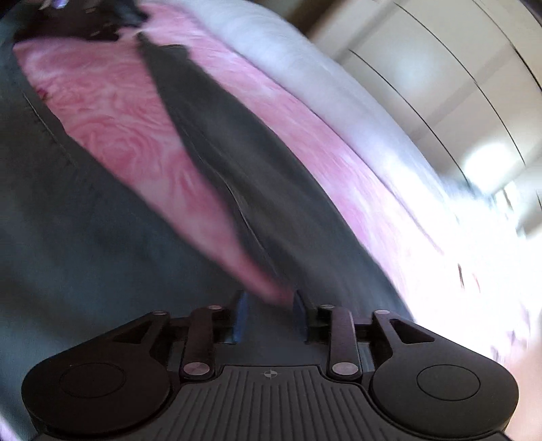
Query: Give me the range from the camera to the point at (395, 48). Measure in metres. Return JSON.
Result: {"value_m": 1.514}
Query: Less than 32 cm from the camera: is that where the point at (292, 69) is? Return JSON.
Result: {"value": false}
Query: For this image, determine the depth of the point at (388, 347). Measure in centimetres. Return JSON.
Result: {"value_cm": 6.7}
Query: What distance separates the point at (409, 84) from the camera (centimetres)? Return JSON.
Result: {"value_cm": 161.9}
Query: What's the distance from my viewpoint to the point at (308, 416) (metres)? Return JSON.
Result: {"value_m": 0.043}
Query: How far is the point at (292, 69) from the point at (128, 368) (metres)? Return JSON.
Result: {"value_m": 0.722}
